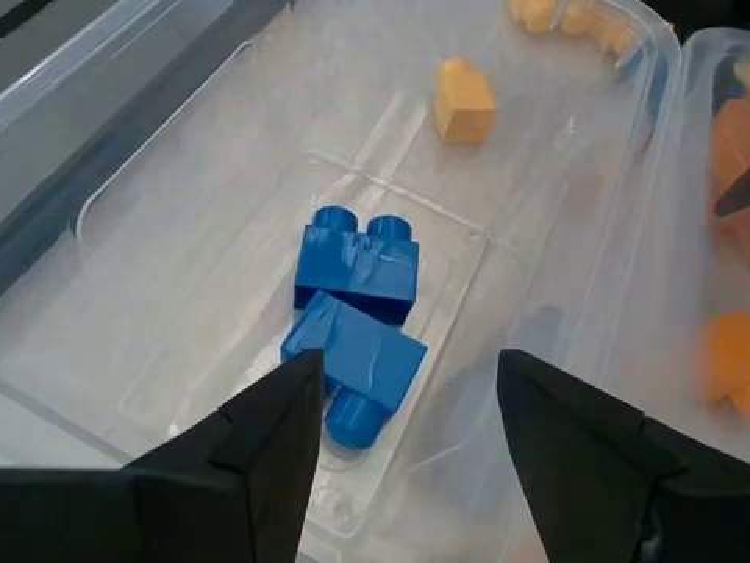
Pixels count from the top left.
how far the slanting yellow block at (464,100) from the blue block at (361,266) 15.8 cm.
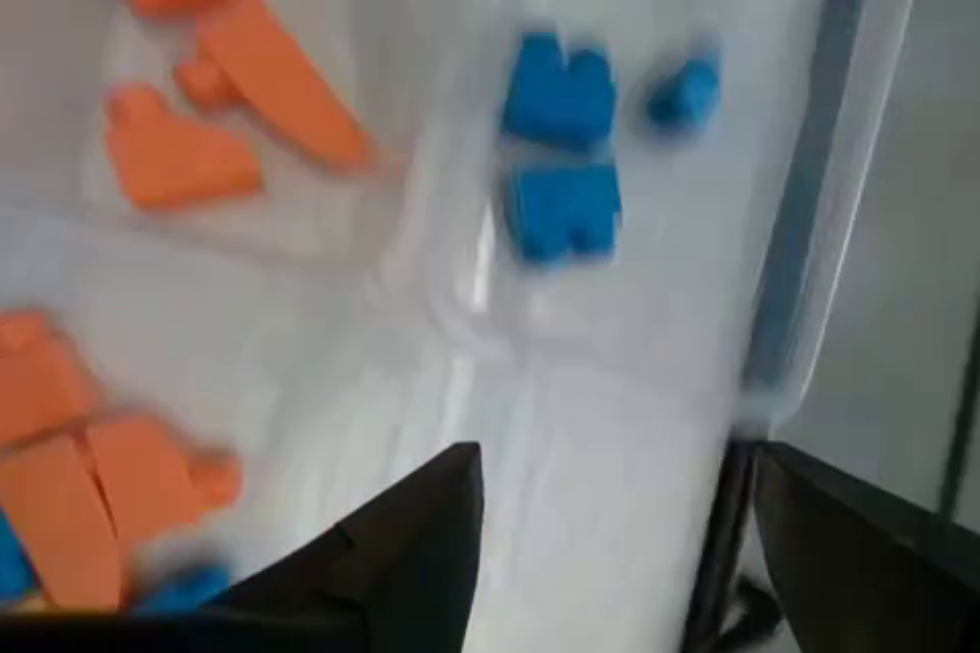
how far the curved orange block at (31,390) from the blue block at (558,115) 30.7 cm.
